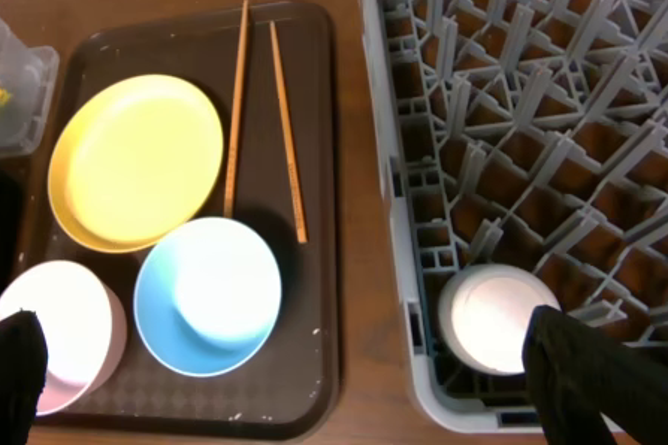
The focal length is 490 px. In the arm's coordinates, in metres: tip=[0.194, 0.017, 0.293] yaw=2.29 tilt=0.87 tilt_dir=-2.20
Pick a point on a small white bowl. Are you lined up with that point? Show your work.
Small white bowl: at (59, 290)
Going straight down, the gripper lands at: (378, 378)
Gap right in the picture ≈ -0.270 m
Gap up in the picture ≈ 0.071 m
Picture right, in the arm's axes = (cos(yaw), sin(yaw)) = (cos(2.29), sin(2.29)) = (-0.659, 0.752)
Picture up, in the arm's axes = (-sin(yaw), cos(yaw)) = (-0.752, -0.659)
Move = gap right * picture right + gap up * picture up = -0.270 * (-0.659, 0.752) + 0.071 * (-0.752, -0.659) = (0.125, -0.250) m
New position = tip + move = (0.194, 0.017) + (0.125, -0.250) = (0.319, -0.233) m
Distance to move = sqrt(0.125^2 + (-0.250)^2) = 0.280 m
Lined up (within 0.02 m)? 0.280 >= 0.02, so no
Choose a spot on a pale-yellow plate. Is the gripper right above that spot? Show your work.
Pale-yellow plate: at (138, 153)
Going straight down, the gripper lands at: (378, 378)
Gap right in the picture ≈ -0.220 m
Gap up in the picture ≈ 0.209 m
Picture right, in the arm's axes = (cos(yaw), sin(yaw)) = (cos(2.29), sin(2.29)) = (-0.659, 0.752)
Picture up, in the arm's axes = (-sin(yaw), cos(yaw)) = (-0.752, -0.659)
Move = gap right * picture right + gap up * picture up = -0.220 * (-0.659, 0.752) + 0.209 * (-0.752, -0.659) = (-0.012, -0.303) m
New position = tip + move = (0.194, 0.017) + (-0.012, -0.303) = (0.182, -0.286) m
Distance to move = sqrt((-0.012)^2 + (-0.303)^2) = 0.303 m
Lined up (within 0.02 m)? 0.303 >= 0.02, so no
